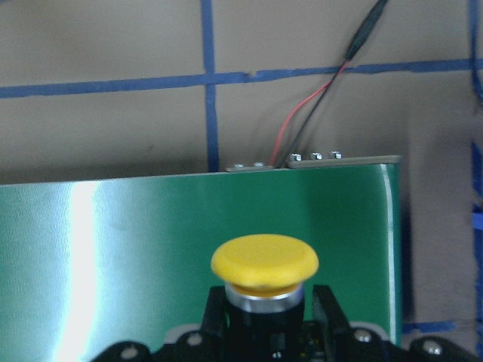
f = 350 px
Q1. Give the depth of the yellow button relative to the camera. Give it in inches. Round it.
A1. 5 in

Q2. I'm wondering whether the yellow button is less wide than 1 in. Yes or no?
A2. No

